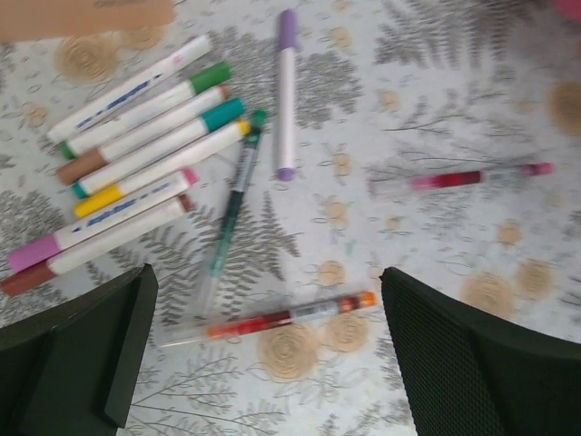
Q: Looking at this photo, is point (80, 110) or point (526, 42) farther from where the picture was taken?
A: point (526, 42)
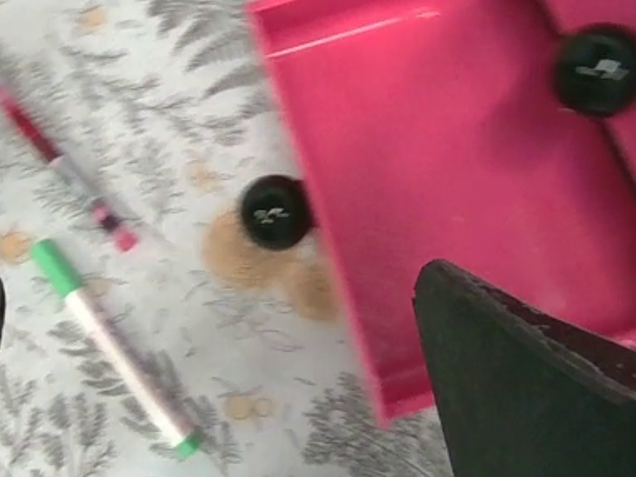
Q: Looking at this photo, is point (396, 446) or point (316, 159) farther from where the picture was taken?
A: point (396, 446)
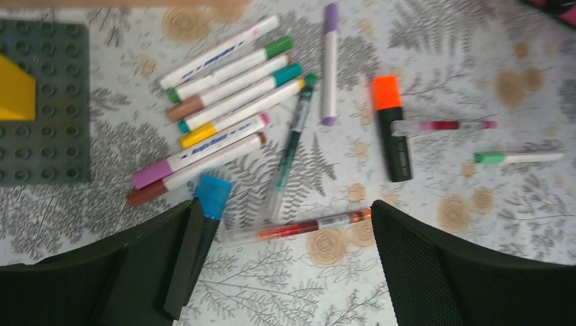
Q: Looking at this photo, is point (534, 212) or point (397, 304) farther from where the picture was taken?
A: point (534, 212)
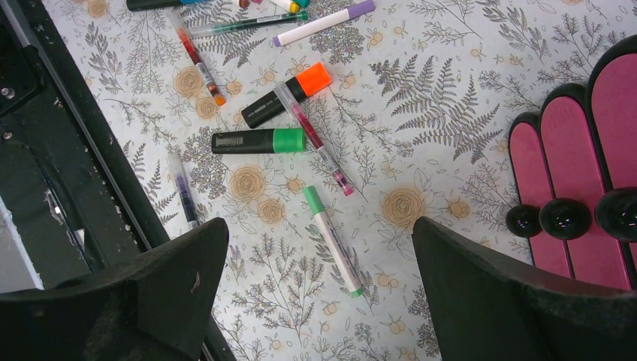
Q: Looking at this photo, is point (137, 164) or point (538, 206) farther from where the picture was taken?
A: point (137, 164)
